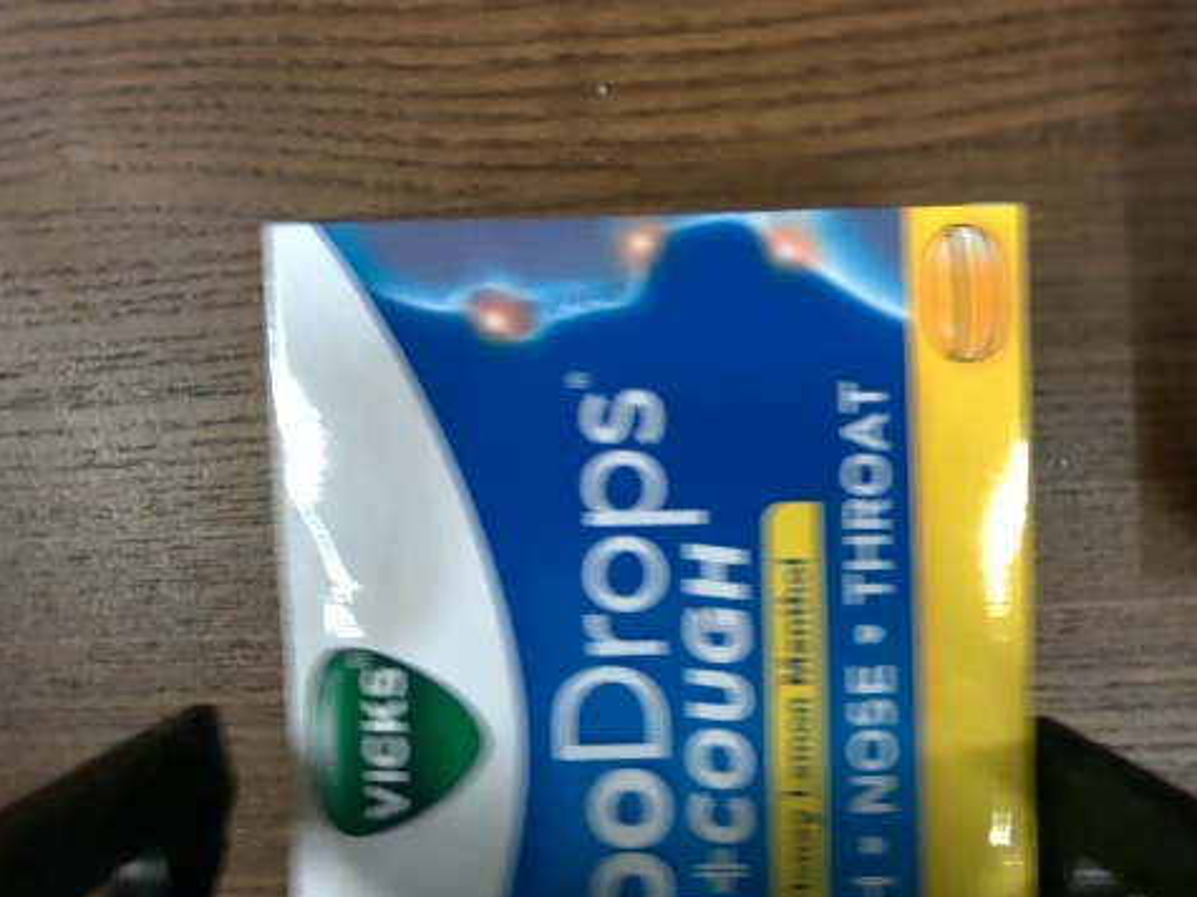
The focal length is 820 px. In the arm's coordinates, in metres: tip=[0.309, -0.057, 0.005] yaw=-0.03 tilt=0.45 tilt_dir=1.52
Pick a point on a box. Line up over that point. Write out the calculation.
Box: at (653, 502)
Where the gripper would land: (630, 750)
Offset right in the image: about 0.002 m
Offset up in the image: about 0.029 m
Image right, in the arm's axes = (cos(yaw), sin(yaw)) = (cos(-0.03), sin(-0.03)) = (1.000, -0.030)
Image up, in the arm's axes = (-sin(yaw), cos(yaw)) = (0.030, 1.000)
Move = offset right * image right + offset up * image up = 0.002 * (1.000, -0.030) + 0.029 * (0.030, 1.000) = (0.003, 0.029) m
Goal = tip + move = (0.309, -0.057) + (0.003, 0.029) = (0.312, -0.028) m
Length of the move = sqrt(0.003^2 + 0.029^2) = 0.029 m
Lined up already (within 0.02 m)? 0.029 >= 0.02, so no
